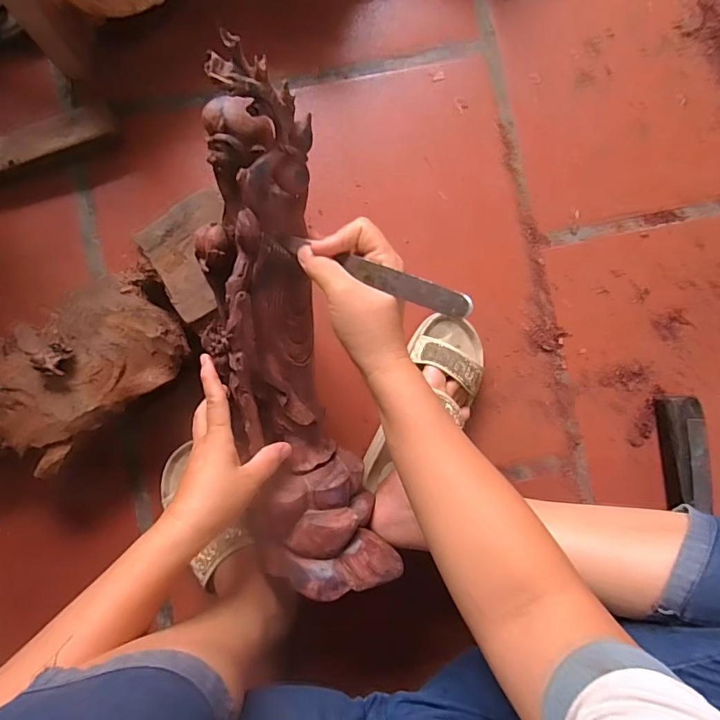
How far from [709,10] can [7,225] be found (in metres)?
0.880

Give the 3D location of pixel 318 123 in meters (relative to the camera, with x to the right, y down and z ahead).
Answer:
(-0.049, -0.280, 0.559)

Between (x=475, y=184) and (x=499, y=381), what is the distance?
23.8 centimetres

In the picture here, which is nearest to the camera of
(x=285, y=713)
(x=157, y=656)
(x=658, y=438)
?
(x=157, y=656)

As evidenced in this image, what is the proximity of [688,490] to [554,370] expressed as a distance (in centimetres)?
19.7

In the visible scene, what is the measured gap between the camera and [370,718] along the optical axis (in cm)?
38.4

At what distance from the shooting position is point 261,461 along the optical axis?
0.404 metres

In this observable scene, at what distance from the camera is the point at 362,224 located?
0.353 m

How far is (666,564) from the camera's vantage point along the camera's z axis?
380 millimetres

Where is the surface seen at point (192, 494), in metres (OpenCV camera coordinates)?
(-0.131, 0.105, 0.368)

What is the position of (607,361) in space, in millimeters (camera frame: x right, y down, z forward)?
(298, 2, 570)

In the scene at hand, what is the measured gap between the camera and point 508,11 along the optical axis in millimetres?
576

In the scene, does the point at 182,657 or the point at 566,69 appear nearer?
the point at 182,657

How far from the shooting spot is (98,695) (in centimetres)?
21.7

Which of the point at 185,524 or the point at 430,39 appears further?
the point at 430,39

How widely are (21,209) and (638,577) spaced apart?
74.3 cm

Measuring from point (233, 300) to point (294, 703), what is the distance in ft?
1.006

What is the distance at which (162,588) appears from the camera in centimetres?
33.6

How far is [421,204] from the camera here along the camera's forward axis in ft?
1.843

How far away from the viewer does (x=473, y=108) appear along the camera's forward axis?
0.574 metres

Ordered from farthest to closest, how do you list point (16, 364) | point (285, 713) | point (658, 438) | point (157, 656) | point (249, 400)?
1. point (658, 438)
2. point (16, 364)
3. point (249, 400)
4. point (285, 713)
5. point (157, 656)

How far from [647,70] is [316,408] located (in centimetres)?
56.7

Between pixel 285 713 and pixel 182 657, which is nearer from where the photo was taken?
pixel 182 657
